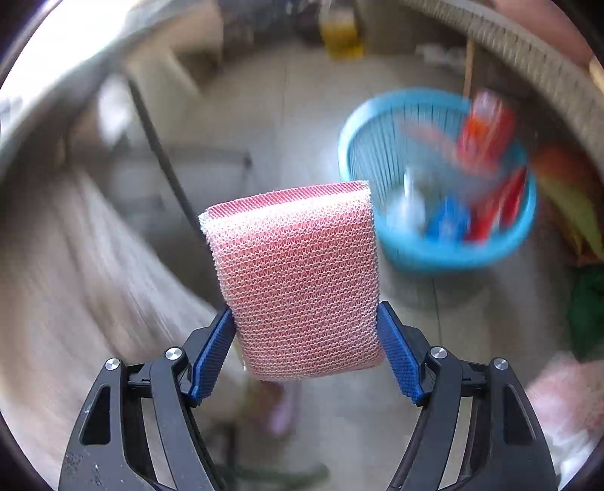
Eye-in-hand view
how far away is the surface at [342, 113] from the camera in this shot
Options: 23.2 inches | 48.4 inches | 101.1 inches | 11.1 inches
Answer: 23.2 inches
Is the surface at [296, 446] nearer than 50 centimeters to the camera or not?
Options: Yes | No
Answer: Yes
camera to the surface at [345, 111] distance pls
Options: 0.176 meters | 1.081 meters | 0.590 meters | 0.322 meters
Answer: 0.590 meters
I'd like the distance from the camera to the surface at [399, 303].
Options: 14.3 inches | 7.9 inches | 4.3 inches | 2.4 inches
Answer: 14.3 inches
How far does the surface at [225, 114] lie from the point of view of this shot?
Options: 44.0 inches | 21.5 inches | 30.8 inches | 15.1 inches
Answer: 30.8 inches
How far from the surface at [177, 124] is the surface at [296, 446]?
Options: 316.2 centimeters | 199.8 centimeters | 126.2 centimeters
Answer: 126.2 centimeters
